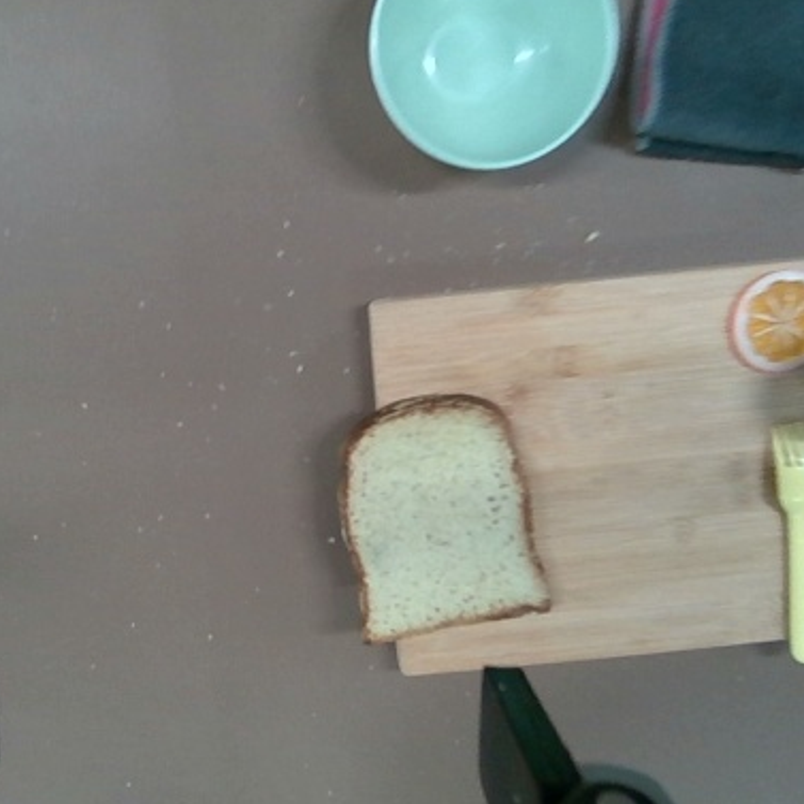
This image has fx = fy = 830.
Which sideways move, left or right, lines the gripper up with the blue bowl @ [495, 30]? Right.
which direction does the blue bowl @ [495, 30] need to be dragged to reach the wooden cutting board @ [628, 397], right or left? Right.
Answer up or down. In the frame, which way is the blue bowl @ [495, 30] from the wooden cutting board @ [628, 397]? Up.
Does forward motion of 20 centimetres put the gripper's fingertips on the far side of the point level with the blue bowl @ [495, 30]? Return a boolean. False
